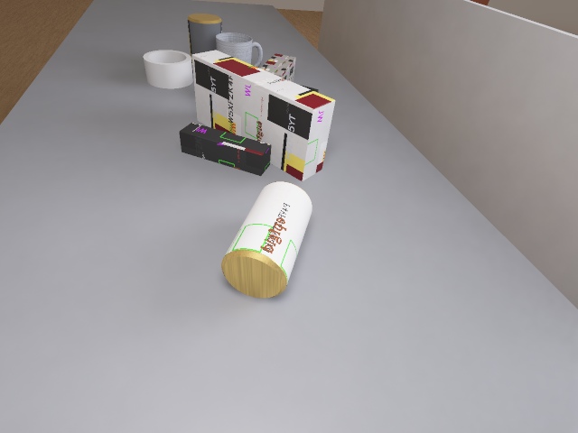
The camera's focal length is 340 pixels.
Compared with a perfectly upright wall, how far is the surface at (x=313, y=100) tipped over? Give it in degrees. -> 90 deg.
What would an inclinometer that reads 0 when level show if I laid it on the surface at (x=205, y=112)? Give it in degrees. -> 90 deg.
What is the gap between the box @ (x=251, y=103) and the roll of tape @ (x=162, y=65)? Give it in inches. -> 6 inches.
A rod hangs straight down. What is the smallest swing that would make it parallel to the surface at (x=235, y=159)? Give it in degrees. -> 0 deg.
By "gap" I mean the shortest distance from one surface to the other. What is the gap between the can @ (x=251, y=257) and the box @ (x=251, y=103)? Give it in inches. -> 4 inches.
